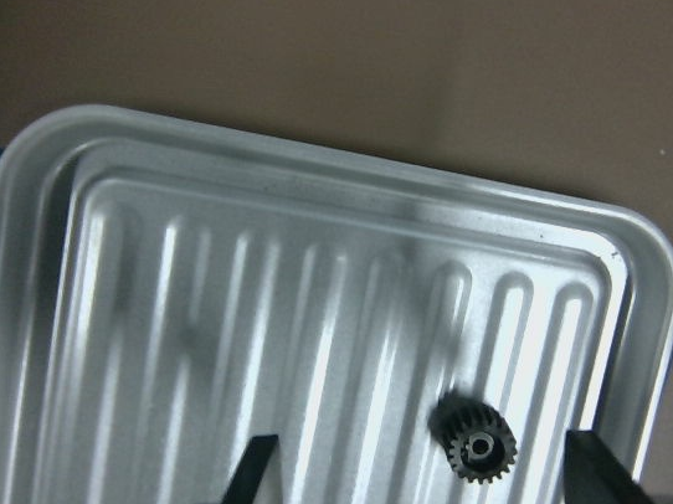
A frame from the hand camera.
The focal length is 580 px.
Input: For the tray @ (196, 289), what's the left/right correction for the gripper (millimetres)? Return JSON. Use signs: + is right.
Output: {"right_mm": -66}
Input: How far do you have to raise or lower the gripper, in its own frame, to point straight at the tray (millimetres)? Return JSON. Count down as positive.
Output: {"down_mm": -43}
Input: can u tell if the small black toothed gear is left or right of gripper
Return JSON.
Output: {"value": "right"}
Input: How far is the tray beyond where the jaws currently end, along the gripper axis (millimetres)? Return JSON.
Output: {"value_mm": 17}
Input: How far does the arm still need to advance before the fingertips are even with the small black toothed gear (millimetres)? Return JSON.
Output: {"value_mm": 18}
